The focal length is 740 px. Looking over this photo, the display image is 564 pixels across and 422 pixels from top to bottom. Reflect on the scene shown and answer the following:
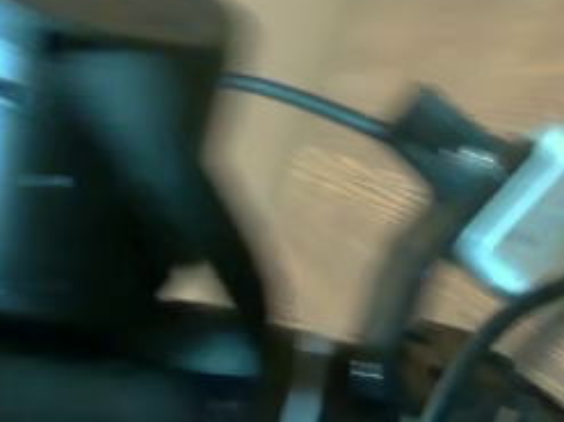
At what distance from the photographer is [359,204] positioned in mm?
707

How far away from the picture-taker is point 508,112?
0.54m

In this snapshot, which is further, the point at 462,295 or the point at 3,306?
the point at 462,295

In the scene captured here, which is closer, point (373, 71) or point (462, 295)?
point (462, 295)

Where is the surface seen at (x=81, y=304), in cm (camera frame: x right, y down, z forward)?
(-3.6, 1.8, 14.5)

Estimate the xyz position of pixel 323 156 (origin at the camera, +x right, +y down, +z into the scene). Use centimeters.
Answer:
(4.9, -6.0, 83.1)

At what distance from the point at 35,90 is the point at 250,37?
760 millimetres

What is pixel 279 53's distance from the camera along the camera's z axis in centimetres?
87.9

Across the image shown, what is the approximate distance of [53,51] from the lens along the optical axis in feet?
0.40

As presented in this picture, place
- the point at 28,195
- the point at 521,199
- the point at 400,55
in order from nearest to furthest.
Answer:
the point at 28,195 < the point at 521,199 < the point at 400,55

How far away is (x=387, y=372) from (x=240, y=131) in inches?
29.04

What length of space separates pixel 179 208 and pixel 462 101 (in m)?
0.50

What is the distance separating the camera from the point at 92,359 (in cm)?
16.1

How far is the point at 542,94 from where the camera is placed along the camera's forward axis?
0.51 metres

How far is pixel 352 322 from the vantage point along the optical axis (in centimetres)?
64.4

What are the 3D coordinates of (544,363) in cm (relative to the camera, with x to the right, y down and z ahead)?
(15.5, 9.0, 41.6)

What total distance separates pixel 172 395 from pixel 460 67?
522 millimetres

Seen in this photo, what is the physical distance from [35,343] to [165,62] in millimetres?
67

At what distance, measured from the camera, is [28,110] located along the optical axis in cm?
12.6

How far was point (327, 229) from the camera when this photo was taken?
75.4 cm

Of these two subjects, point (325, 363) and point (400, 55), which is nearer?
point (325, 363)

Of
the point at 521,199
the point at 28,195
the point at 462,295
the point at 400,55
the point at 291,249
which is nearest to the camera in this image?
the point at 28,195

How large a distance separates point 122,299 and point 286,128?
77.1 centimetres
